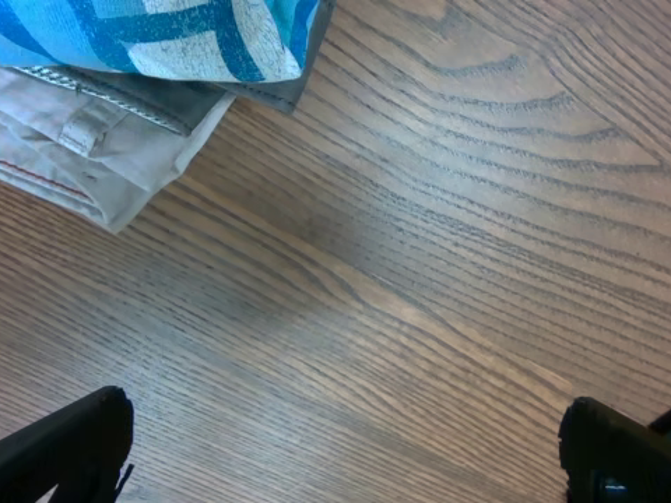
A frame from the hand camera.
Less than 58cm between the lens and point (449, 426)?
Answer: Yes.
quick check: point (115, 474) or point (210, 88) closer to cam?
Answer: point (115, 474)
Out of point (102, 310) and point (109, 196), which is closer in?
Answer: point (109, 196)
